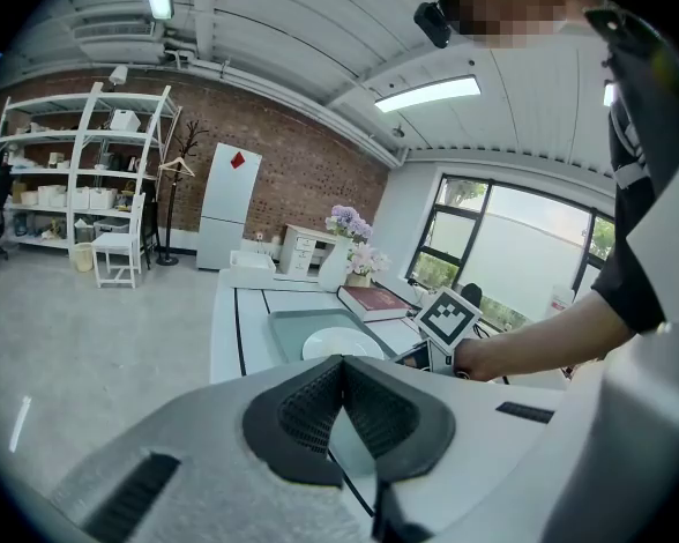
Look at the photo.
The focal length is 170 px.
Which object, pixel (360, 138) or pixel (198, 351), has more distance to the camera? pixel (360, 138)
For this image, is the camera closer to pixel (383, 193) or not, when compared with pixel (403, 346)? nope
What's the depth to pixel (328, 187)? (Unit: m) 2.93 metres
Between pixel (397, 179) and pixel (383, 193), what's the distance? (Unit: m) 0.43 metres
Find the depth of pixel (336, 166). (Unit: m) 2.85 metres
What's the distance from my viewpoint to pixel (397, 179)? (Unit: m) 3.37 metres
